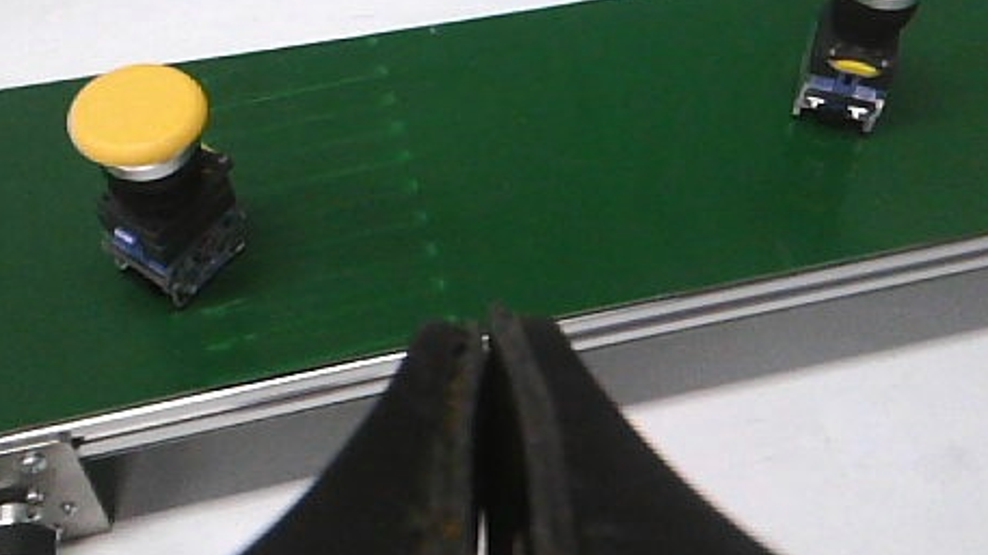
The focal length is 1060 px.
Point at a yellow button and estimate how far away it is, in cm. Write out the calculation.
Location: (135, 117)
Endpoints: (68, 116), (206, 116)
Span in pixels = 206 − 68 = 138 px
Actual span ≈ 3.7 cm
Distance from the camera = focal length × actual span / span in pixels = 1060 × 3.7 / 138 = 28.4 cm
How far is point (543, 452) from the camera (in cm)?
8.7
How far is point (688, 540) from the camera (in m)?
0.073
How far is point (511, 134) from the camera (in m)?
0.402
